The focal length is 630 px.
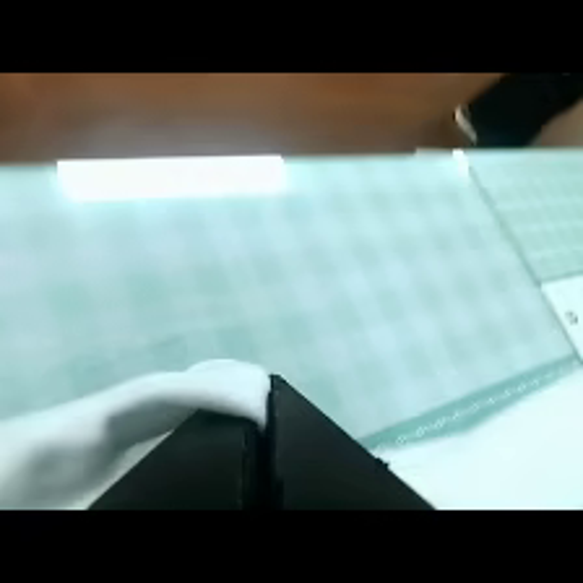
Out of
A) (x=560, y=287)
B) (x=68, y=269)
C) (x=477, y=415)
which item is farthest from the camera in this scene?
(x=560, y=287)

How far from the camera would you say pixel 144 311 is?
59.8 cm

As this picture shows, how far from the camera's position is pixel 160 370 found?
0.579m

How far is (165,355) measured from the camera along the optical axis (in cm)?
58.8

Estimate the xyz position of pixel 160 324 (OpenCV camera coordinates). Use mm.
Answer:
(-107, 22, 600)

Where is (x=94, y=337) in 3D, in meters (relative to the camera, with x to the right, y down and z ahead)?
(-0.158, 0.032, 0.561)

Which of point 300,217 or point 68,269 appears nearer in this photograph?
point 68,269

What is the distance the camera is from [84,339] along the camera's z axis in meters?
0.555

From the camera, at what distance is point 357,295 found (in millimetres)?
748

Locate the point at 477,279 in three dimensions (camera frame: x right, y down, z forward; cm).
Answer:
(28.9, -3.0, 87.7)

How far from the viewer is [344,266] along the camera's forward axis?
76.0 cm

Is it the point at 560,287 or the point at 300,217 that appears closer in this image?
the point at 300,217

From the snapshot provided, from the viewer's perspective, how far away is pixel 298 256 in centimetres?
73.0

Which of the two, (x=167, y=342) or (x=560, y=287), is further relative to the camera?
(x=560, y=287)

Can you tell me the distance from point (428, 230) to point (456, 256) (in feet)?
0.180

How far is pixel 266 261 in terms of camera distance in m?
0.703

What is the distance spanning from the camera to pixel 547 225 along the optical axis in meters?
1.026

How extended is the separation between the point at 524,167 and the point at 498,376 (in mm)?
446

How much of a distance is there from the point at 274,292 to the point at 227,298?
6.0 centimetres

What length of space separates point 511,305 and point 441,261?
5.05 inches

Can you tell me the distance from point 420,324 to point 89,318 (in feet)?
1.343

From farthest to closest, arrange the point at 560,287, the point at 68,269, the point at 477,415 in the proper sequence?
the point at 560,287 → the point at 477,415 → the point at 68,269

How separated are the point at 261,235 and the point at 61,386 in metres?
0.293
